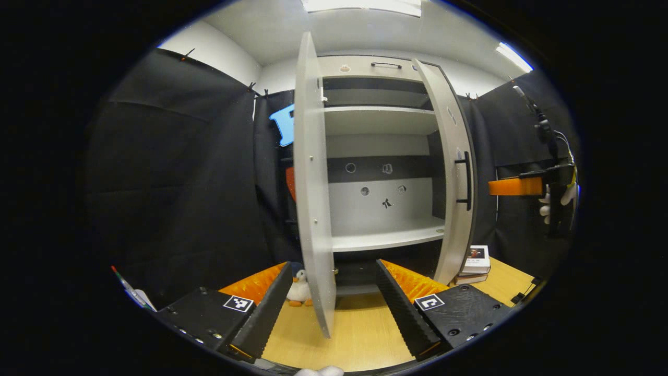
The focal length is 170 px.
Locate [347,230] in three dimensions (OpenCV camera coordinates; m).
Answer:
(0.038, 0.169, 0.627)

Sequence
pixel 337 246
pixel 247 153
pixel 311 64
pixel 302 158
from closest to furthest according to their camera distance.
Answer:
pixel 302 158, pixel 311 64, pixel 337 246, pixel 247 153

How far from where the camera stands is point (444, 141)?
31.0 cm

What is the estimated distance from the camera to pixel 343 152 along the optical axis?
0.69 m

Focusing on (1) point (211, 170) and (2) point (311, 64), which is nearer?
(2) point (311, 64)

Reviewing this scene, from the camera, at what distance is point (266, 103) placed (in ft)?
3.17

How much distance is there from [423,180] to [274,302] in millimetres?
781

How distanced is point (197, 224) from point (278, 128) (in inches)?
32.22

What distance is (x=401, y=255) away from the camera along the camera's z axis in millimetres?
713

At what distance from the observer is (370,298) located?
55.1cm

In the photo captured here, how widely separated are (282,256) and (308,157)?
111.7 centimetres

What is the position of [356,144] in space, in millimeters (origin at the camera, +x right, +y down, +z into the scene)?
(80, -225, 689)

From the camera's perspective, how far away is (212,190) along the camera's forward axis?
0.66 meters

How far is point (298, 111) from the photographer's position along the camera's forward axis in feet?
0.62

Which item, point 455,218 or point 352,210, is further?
point 352,210

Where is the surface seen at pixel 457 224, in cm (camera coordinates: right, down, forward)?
(30.4, 9.6, 34.0)

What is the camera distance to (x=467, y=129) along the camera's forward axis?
1.268 ft

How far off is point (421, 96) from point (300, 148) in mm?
644

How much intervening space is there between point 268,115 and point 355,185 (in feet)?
2.71

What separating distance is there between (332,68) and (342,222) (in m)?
0.69

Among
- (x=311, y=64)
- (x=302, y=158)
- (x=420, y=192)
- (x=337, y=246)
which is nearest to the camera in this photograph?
(x=302, y=158)

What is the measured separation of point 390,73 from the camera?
40.7cm

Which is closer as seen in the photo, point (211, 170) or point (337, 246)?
point (337, 246)
